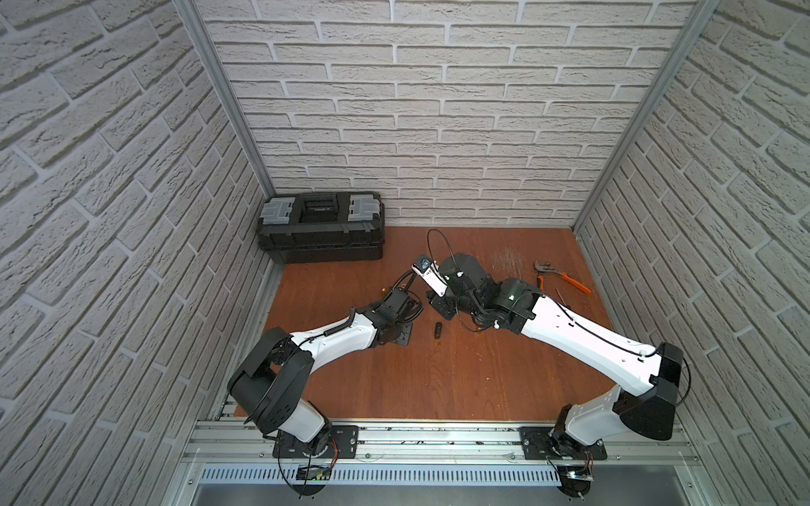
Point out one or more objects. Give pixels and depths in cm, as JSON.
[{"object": "black plastic toolbox", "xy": [287, 227], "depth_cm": 97.9}, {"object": "orange handled pliers", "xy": [540, 269], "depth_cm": 108.9}]
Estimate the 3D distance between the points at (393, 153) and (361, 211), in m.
0.22
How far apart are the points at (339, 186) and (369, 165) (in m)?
0.15
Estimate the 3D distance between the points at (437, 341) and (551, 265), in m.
0.51
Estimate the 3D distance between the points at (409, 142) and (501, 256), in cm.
52.4
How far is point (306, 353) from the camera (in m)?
0.47
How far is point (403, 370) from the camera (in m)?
0.87
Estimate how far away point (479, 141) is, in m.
1.00
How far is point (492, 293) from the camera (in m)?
0.54
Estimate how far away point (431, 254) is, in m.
0.61
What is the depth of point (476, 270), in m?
0.53
